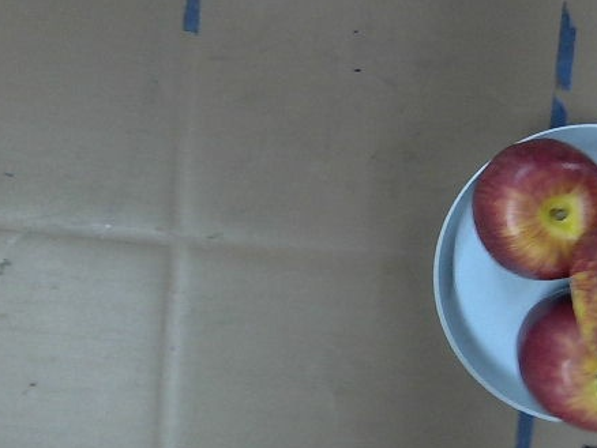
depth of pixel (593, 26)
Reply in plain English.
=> The camera sees pixel (593, 26) at a depth of 380 mm.
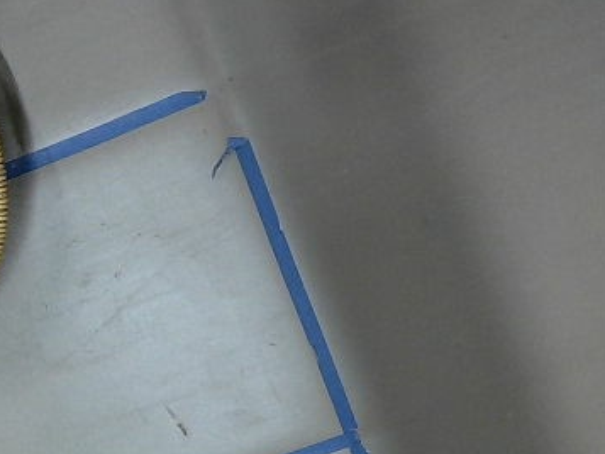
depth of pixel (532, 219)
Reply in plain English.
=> The camera sees pixel (532, 219) at a depth of 482 mm.
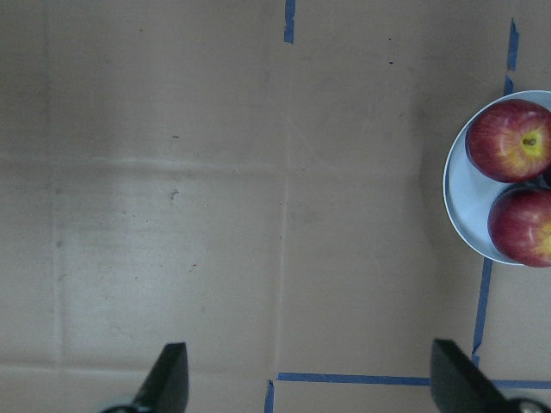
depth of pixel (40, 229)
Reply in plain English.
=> The camera sees pixel (40, 229) at a depth of 435 mm.
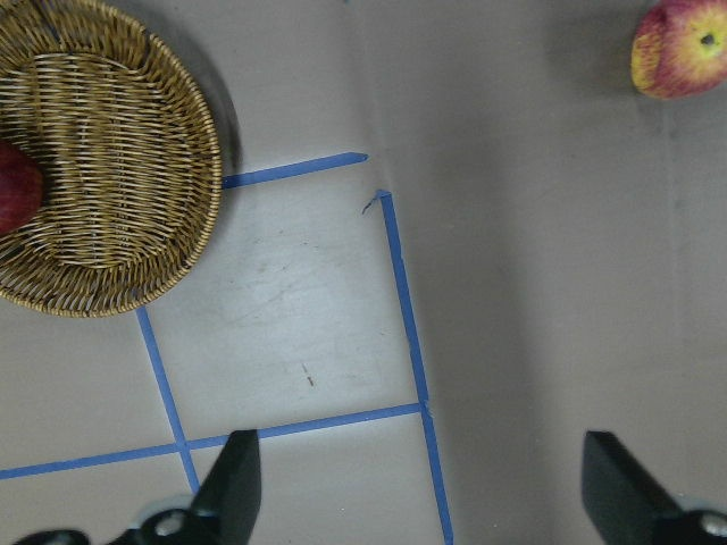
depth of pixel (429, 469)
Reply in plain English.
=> The camera sees pixel (429, 469) at a depth of 508 mm.
